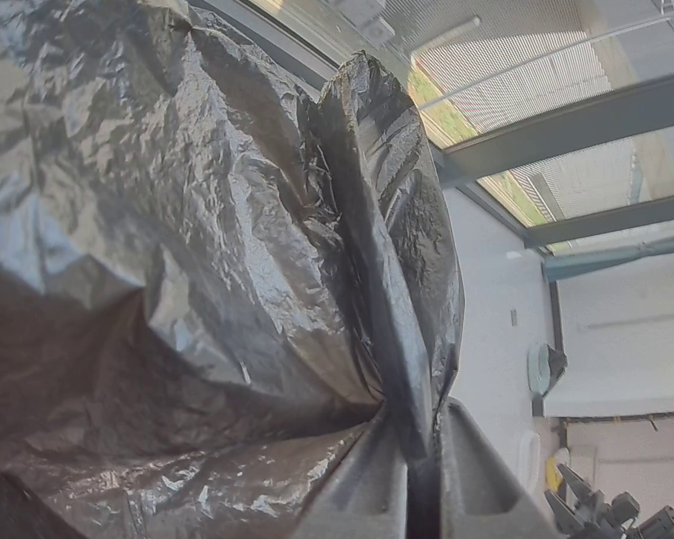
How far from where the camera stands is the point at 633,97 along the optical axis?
54.8 cm

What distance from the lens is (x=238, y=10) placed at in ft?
1.872

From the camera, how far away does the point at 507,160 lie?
0.888 m

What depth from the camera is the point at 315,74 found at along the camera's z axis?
74.3cm

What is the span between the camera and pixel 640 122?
561 millimetres

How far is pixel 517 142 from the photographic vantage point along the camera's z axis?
855mm

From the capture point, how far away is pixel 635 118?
567 millimetres

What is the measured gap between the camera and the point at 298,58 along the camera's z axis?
697mm

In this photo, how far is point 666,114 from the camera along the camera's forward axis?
49.3cm
